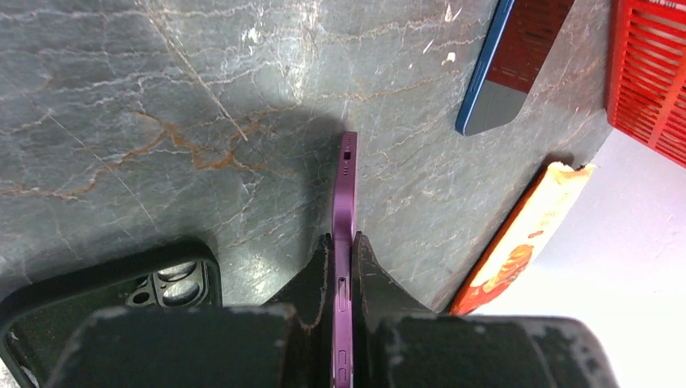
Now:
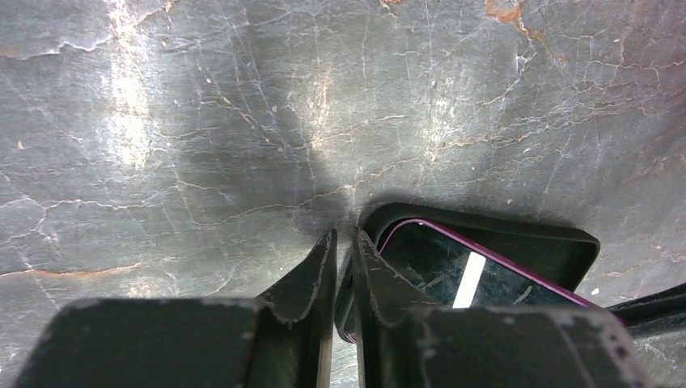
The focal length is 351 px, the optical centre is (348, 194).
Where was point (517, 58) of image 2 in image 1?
[244, 186]
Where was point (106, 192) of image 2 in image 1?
out of view
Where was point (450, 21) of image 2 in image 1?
[157, 185]
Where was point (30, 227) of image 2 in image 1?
out of view
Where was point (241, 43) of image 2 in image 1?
out of view
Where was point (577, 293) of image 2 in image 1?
hidden
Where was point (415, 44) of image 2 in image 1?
[124, 212]
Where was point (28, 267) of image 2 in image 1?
out of view
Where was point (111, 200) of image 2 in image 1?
out of view
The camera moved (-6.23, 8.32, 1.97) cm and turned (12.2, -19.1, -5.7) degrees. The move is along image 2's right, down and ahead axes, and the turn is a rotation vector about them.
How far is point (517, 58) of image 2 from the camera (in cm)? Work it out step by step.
In image 1: (244, 186)
Lens distortion: small
Without the rotation = (244, 186) rotated by (-12.2, 19.1, 5.7) degrees = (361, 257)
Shift in y = 257 - 58 = 199 px
Pixels from centre = 257 - 194 = 63 px
Depth = (focal length * move down - pixels from centre * move ahead) / shift = (351 * 8.32 - 63 * 1.97) / 199 = (2920.32 - 124.11) / 199 = 2796.21 / 199 = 14.1 cm
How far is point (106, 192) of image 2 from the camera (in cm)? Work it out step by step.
In image 1: out of view, so can't triangulate
Depth by eye ~ 11.4 cm
